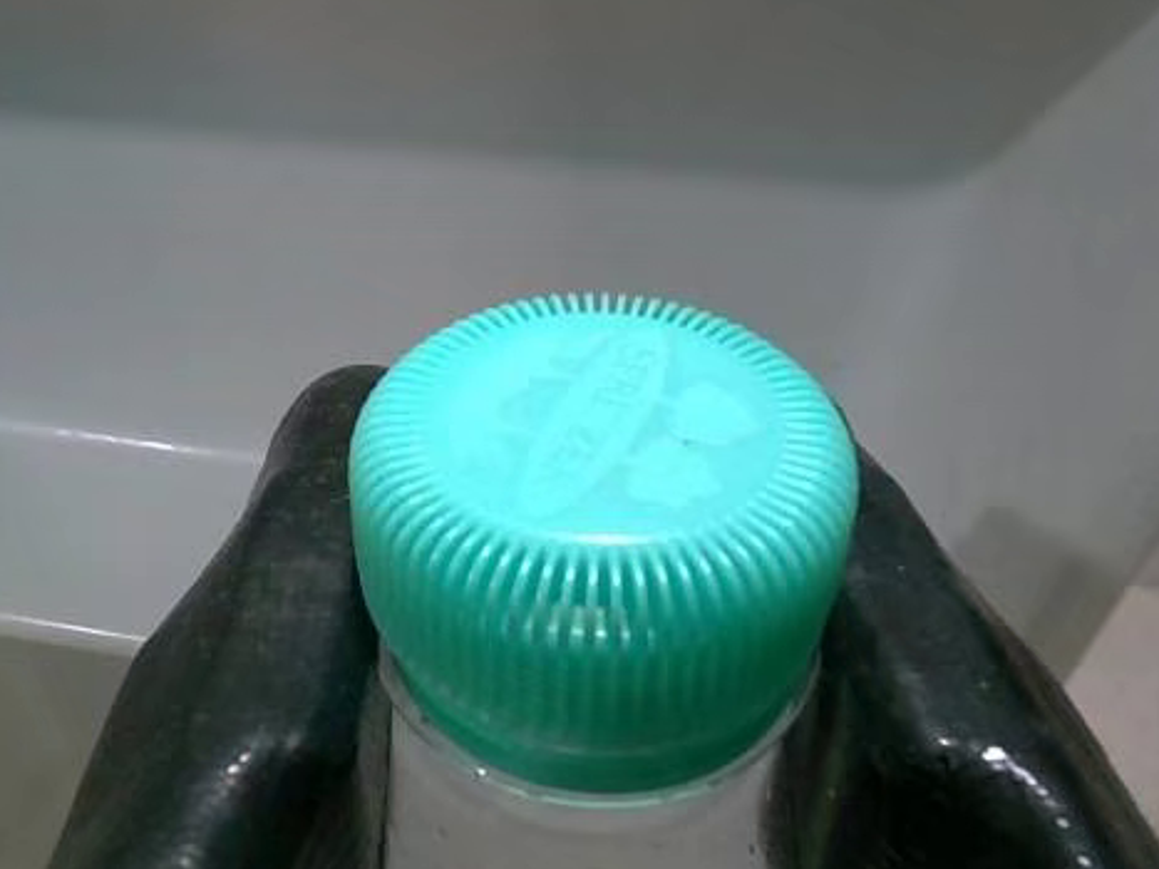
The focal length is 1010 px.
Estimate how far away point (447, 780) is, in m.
0.066
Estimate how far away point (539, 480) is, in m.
0.061
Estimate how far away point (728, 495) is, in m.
0.060
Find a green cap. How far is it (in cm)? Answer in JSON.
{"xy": [606, 487], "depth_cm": 6.0}
